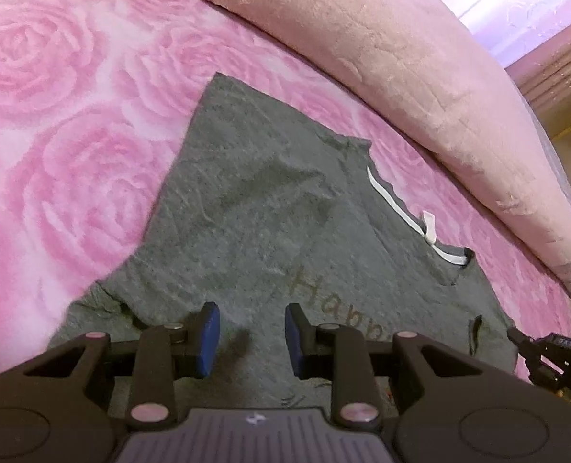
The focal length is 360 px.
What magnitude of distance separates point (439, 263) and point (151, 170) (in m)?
0.286

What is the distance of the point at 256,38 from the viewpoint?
12.86 inches

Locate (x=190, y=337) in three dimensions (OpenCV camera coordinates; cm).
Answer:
(-2.8, 3.2, 10.4)

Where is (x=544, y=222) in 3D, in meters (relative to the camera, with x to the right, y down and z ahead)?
(0.470, -0.016, 0.526)

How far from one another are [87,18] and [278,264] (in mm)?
241

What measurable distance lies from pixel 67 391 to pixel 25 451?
0.77 inches

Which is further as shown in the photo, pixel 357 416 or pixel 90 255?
pixel 90 255

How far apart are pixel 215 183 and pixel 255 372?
0.380 ft

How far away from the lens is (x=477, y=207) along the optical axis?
50.6cm

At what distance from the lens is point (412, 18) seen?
0.402m

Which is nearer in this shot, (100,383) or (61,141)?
(100,383)

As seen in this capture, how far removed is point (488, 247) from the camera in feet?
1.580

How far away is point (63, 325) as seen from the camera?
0.440ft

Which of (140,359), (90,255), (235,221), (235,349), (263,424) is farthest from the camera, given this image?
(235,221)

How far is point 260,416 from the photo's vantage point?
6.2 cm

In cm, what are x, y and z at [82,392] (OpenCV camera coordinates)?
(-4.2, 3.4, 6.1)

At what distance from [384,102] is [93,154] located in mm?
316

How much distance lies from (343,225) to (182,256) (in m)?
0.138

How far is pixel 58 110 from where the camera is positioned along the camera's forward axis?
0.583 ft

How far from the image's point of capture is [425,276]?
326mm

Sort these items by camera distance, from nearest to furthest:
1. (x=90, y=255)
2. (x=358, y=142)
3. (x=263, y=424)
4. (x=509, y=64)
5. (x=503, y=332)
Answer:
(x=263, y=424) < (x=90, y=255) < (x=358, y=142) < (x=503, y=332) < (x=509, y=64)

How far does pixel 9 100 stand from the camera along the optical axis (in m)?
0.158

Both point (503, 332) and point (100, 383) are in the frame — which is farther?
point (503, 332)
